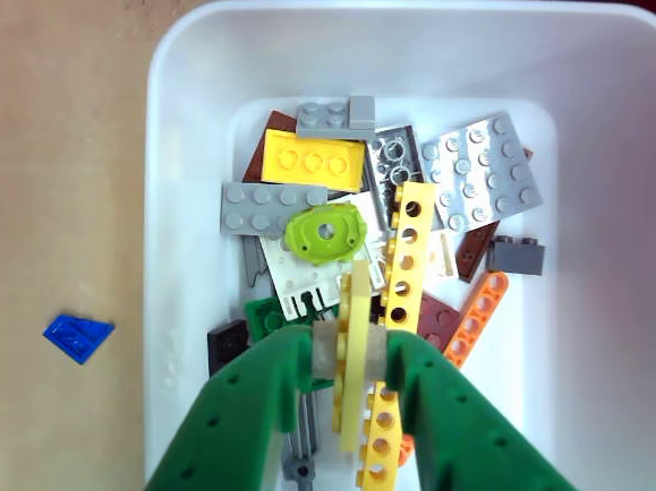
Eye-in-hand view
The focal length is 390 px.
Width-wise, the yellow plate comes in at 0.9 inches.
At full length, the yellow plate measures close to 2.1 inches.
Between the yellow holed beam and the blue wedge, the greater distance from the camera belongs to the blue wedge.
